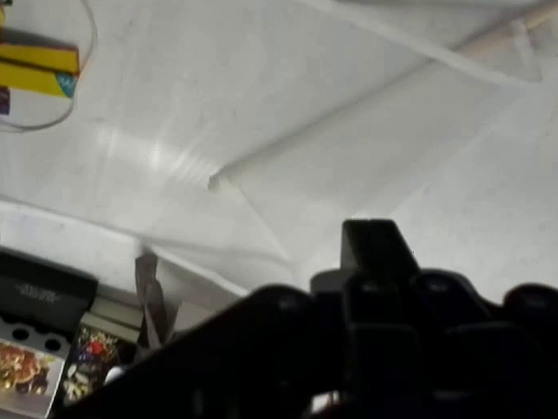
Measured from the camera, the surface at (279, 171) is 57.8 cm away.
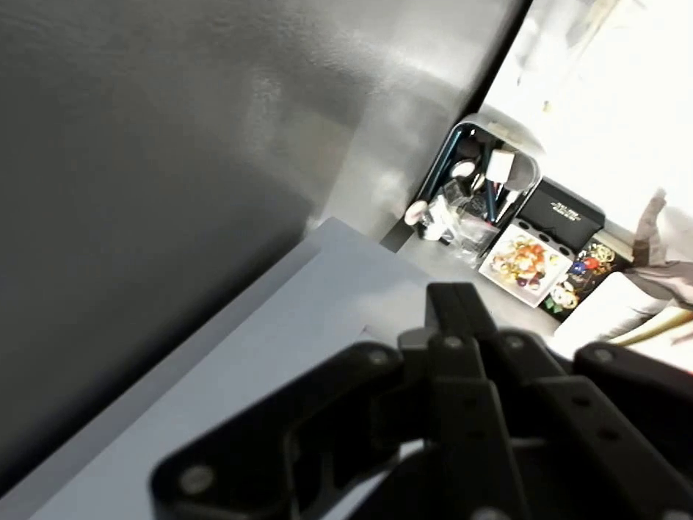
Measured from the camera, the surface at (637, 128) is 72.5 cm away.
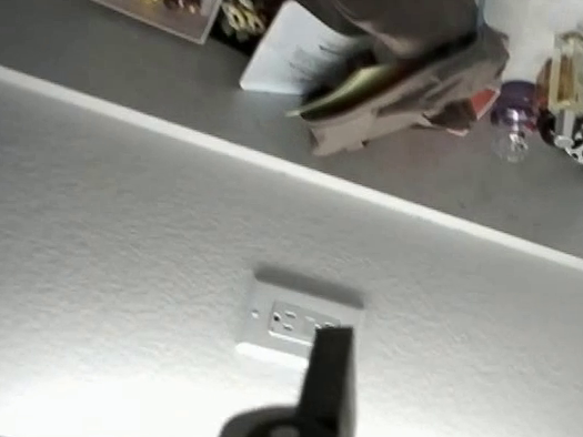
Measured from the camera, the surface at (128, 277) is 72.7 cm away.
